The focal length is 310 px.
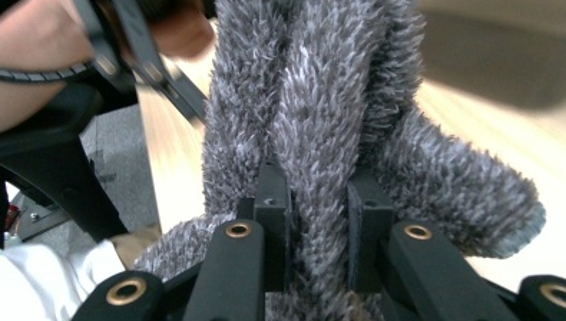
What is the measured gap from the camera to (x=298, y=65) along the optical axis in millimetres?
78

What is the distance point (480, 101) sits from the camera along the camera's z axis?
0.281 m

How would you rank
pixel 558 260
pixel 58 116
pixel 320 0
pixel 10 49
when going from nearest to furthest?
pixel 320 0
pixel 558 260
pixel 10 49
pixel 58 116

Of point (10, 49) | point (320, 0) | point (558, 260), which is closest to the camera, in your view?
point (320, 0)

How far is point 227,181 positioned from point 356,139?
40 millimetres

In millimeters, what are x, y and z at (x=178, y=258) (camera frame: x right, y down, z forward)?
(-32, 30, 94)

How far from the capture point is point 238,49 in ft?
0.264

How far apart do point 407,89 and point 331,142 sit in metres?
0.029

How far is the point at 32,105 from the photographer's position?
0.323m

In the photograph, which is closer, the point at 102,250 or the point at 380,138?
the point at 380,138

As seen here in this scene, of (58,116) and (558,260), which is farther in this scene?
(58,116)

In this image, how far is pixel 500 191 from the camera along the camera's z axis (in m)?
0.081

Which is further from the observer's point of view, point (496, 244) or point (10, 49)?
point (10, 49)

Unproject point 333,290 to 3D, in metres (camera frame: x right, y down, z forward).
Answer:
(0.013, 0.034, 0.082)

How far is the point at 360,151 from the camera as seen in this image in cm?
9.6

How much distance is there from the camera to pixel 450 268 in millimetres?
58

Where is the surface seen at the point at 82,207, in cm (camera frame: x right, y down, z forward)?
(-30.6, 7.1, 46.9)

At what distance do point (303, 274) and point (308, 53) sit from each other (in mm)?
57

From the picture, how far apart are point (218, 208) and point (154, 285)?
0.041 m

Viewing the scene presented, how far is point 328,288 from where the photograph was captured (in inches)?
3.20

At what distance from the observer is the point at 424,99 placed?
297 millimetres

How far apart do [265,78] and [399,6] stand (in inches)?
1.50

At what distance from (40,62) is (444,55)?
1.271 ft
